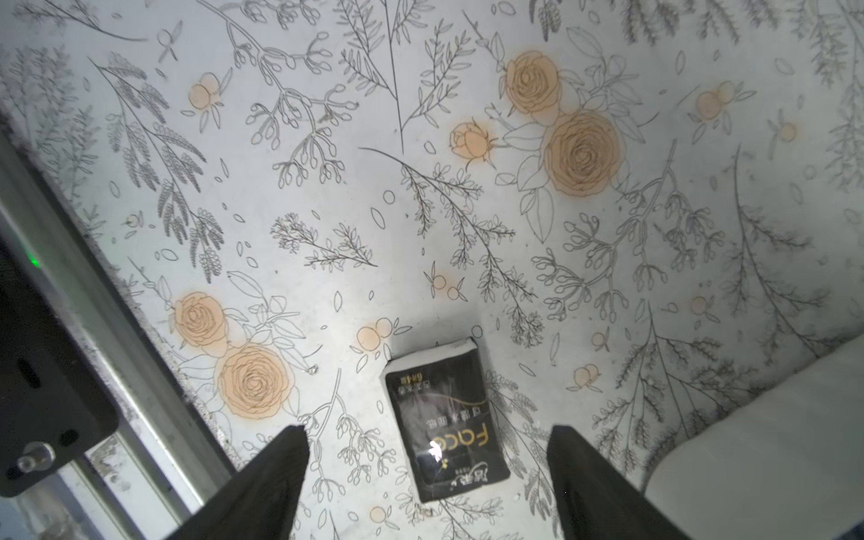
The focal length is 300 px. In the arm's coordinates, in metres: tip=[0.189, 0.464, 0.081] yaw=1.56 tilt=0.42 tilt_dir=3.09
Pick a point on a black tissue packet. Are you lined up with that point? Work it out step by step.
Black tissue packet: at (446, 421)
Where the gripper would land: (428, 385)
Error right in the picture ≈ 0.008 m
Error up in the picture ≈ -0.016 m
Picture right, in the arm's axes = (cos(yaw), sin(yaw)) = (cos(1.56), sin(1.56)) = (0.011, 1.000)
Picture up, in the arm's axes = (-sin(yaw), cos(yaw)) = (-1.000, 0.011)
Move = error right × picture right + error up × picture up = 0.008 × (0.011, 1.000) + (-0.016) × (-1.000, 0.011) = (0.016, 0.008) m
Goal = tip + move = (0.189, 0.464) + (0.016, 0.008) = (0.205, 0.472) m
Distance to move = √(0.016² + 0.008²) = 0.018 m
Lined up (within 0.02 m)? 0.018 < 0.02, so yes
